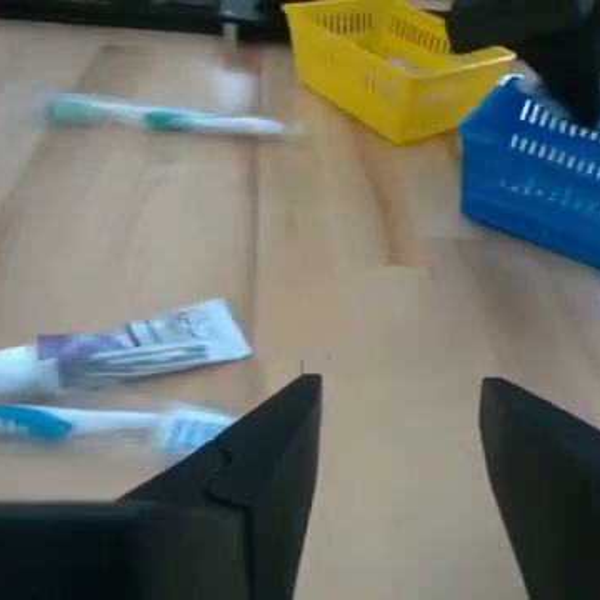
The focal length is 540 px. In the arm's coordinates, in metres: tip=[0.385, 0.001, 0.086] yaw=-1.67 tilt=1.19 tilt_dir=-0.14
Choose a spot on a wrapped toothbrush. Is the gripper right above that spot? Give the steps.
Wrapped toothbrush: at (15, 422)
Where the gripper would land: (359, 582)
Error right in the picture ~ -0.125 m
Error up in the picture ~ 0.044 m
Picture right, in the arm's axes = (cos(yaw), sin(yaw)) = (cos(-1.67), sin(-1.67)) = (-0.099, -0.995)
Picture up, in the arm's axes = (-sin(yaw), cos(yaw)) = (0.995, -0.099)
Move = error right * picture right + error up * picture up = -0.125 * (-0.099, -0.995) + 0.044 * (0.995, -0.099) = (0.056, 0.120) m
New position = tip + move = (0.385, 0.001) + (0.056, 0.120) = (0.441, 0.121) m
Distance to move = sqrt(0.056**2 + 0.120**2) = 0.132 m
Lined up (within 0.02 m)? 0.132 >= 0.02, so no
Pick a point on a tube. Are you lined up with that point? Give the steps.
Tube: at (117, 354)
Where the gripper would land: (359, 582)
Error right in the picture ~ -0.097 m
Error up in the picture ~ 0.072 m
Picture right, in the arm's axes = (cos(yaw), sin(yaw)) = (cos(-1.67), sin(-1.67)) = (-0.099, -0.995)
Picture up, in the arm's axes = (-sin(yaw), cos(yaw)) = (0.995, -0.099)
Move = error right * picture right + error up * picture up = -0.097 * (-0.099, -0.995) + 0.072 * (0.995, -0.099) = (0.081, 0.089) m
New position = tip + move = (0.385, 0.001) + (0.081, 0.089) = (0.466, 0.090) m
Distance to move = sqrt(0.081**2 + 0.089**2) = 0.120 m
Lined up (within 0.02 m)? 0.120 >= 0.02, so no
